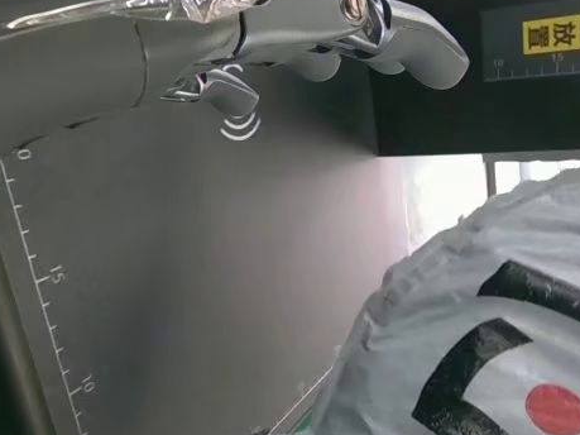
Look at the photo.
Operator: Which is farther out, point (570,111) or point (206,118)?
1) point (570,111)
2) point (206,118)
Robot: 1
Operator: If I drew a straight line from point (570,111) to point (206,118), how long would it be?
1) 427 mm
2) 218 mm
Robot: 2
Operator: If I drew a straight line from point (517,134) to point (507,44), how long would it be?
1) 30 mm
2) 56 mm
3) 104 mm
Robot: 2
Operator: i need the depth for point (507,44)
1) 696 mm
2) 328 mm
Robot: 2
